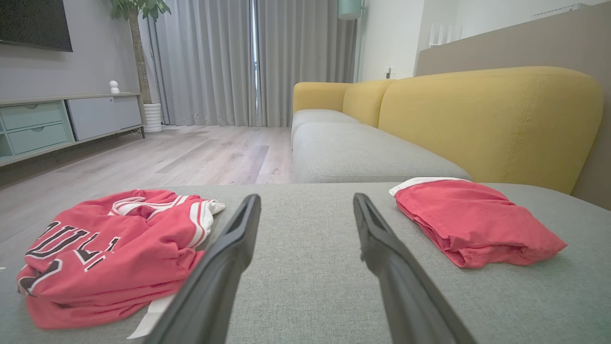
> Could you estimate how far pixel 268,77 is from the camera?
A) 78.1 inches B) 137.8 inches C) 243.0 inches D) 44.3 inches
B) 137.8 inches
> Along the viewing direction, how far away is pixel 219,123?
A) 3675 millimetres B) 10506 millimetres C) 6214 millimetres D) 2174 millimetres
A) 3675 millimetres
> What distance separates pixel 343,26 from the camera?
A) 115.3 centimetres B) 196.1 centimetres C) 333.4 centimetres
C) 333.4 centimetres
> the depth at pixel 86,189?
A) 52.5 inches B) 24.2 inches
A) 52.5 inches
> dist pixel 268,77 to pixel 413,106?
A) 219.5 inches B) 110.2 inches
B) 110.2 inches
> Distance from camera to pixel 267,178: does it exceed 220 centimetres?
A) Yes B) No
B) No
